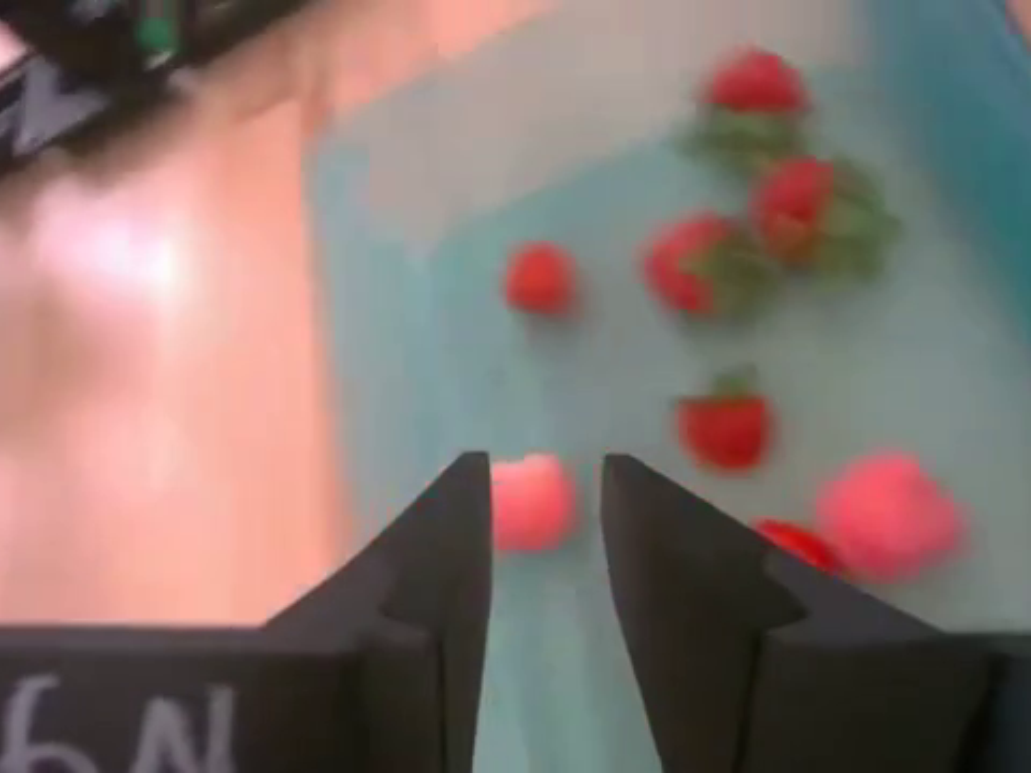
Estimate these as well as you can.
If pixel rows were numbered from the bottom of the photo upward, which of the round red fruit seen at 757,84 or the small strawberry seen at 727,417 would sit on a lower-numbered row?
=> the small strawberry
If the photo is cropped starting at the lower edge, would the small strawberry seen at 727,417 be removed before the round red fruit seen at 757,84?
=> yes
